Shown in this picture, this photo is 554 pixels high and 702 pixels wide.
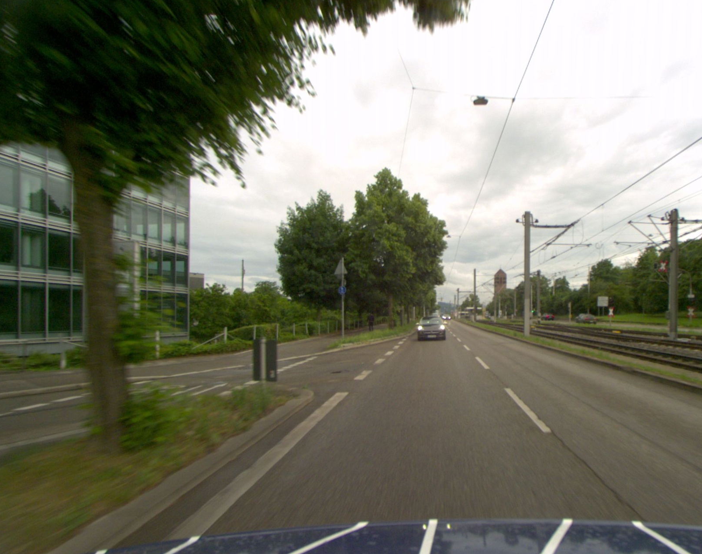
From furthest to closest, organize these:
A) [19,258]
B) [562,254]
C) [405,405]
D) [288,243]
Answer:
[288,243]
[19,258]
[562,254]
[405,405]

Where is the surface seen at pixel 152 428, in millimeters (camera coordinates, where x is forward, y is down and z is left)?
(4521, 1600, 2004)

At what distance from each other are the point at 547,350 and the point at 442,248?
62.2ft

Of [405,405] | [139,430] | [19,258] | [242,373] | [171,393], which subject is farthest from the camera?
[19,258]

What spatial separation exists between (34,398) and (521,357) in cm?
1320

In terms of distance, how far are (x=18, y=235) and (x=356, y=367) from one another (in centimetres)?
2590

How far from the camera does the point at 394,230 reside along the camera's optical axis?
1188 inches

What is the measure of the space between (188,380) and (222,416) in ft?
20.6

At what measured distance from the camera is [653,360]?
11154mm

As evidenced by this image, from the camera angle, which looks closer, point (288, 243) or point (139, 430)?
point (139, 430)

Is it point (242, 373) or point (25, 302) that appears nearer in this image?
point (242, 373)

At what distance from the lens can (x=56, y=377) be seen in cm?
1259

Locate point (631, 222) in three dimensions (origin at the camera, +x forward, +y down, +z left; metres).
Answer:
(21.55, -3.45, -16.89)

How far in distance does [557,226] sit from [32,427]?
24.0 meters

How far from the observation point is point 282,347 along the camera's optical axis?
20.3 metres

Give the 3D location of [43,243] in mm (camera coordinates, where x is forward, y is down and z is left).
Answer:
(30298, -1873, 18784)

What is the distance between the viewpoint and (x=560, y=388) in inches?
297

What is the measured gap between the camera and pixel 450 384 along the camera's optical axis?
889 cm

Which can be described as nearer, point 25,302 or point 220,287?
point 25,302

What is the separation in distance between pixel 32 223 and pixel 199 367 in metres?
21.6

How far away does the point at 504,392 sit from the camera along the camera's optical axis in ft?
24.6

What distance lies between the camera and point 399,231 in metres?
31.3

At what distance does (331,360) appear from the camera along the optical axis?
15.2m
